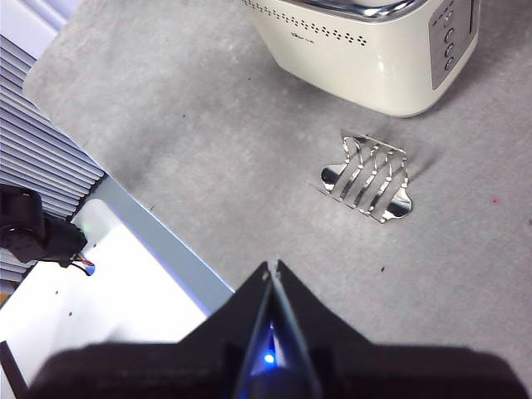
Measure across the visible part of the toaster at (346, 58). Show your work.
Real size ≈ 22.9 cm
Opposite edges: (274, 58), (468, 58)
Size in pixels = 468 - 274 = 194 px
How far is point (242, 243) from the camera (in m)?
0.48
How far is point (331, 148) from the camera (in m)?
0.48
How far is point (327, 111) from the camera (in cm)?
49.6
